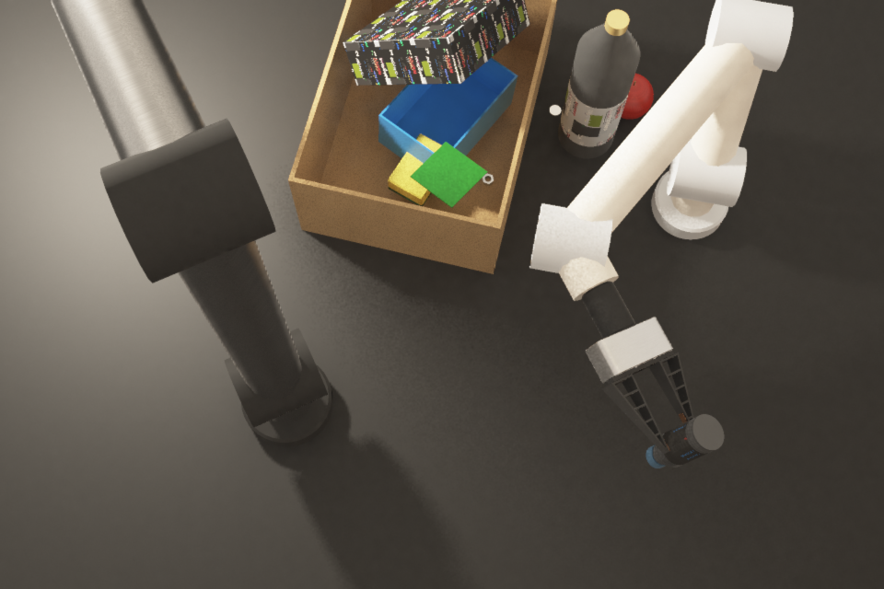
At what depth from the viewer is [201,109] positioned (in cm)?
172.2

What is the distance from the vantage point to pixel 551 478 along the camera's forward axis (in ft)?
5.00

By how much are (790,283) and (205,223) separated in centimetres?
107.4

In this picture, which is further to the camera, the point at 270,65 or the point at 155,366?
the point at 270,65

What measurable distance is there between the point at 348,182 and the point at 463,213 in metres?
0.18

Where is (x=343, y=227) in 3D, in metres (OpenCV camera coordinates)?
(-0.147, -0.099, 1.604)

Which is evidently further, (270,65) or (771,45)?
(270,65)

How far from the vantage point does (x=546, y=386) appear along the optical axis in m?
1.57

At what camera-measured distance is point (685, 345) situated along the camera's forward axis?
5.235 feet

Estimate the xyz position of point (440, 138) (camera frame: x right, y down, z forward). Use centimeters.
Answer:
(-0.2, -24.1, 167.5)

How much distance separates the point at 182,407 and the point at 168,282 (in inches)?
7.64

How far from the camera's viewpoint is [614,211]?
1.40 metres

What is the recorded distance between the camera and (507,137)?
1.71m

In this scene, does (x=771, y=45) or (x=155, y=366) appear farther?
(x=155, y=366)

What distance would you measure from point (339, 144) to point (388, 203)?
257 mm

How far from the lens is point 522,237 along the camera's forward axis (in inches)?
65.04

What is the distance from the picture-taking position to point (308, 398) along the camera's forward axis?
1.41 metres
